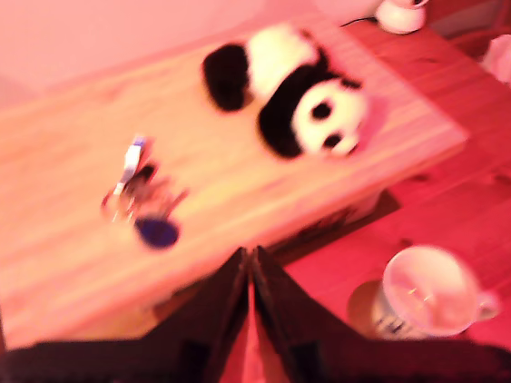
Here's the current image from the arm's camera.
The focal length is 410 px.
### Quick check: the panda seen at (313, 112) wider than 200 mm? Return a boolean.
False

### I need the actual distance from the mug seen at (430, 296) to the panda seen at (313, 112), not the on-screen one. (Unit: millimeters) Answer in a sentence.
The 3D distance between the mug seen at (430, 296) and the panda seen at (313, 112) comes to 226 mm.

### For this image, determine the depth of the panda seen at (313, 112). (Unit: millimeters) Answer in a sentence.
In this image, the depth of the panda seen at (313, 112) is roughly 379 mm.

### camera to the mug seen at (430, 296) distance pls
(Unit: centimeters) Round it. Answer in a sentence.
In camera coordinates, the mug seen at (430, 296) has a depth of 42 cm.

